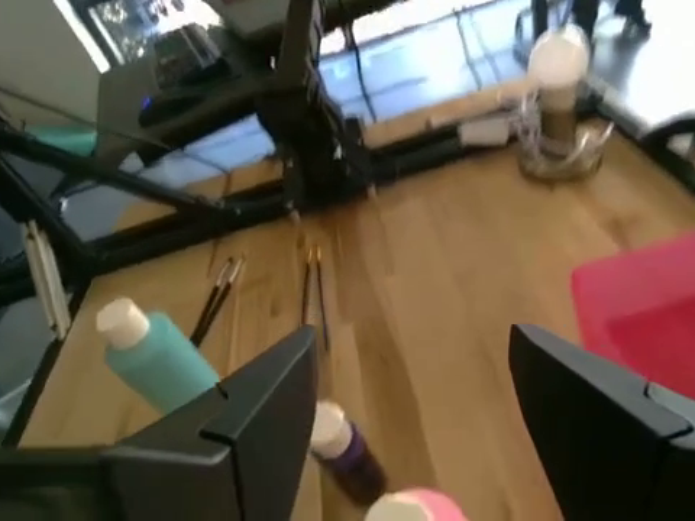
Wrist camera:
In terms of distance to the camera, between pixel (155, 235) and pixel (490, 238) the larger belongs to pixel (155, 235).
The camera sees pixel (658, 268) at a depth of 14 inches.
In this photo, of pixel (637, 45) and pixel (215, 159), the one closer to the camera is pixel (215, 159).
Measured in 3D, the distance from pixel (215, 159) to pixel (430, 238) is 19 inches.
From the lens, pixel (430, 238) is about 21 inches away.
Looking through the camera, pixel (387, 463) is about 14 inches away.
